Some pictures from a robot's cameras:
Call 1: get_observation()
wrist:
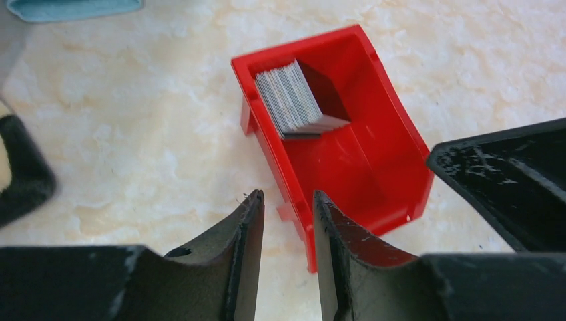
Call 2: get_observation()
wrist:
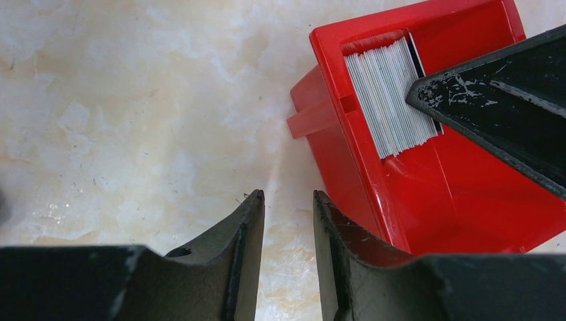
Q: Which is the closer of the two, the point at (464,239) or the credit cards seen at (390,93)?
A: credit cards seen at (390,93)
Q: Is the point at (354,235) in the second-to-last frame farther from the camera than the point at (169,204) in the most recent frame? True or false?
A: False.
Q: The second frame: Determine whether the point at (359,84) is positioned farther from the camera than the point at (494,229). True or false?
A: False.
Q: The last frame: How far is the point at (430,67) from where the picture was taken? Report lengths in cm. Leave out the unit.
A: 18.8
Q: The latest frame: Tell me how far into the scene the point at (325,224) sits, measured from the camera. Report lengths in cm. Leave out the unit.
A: 10.7
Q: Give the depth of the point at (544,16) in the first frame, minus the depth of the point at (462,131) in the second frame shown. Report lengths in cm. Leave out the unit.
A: 28.5
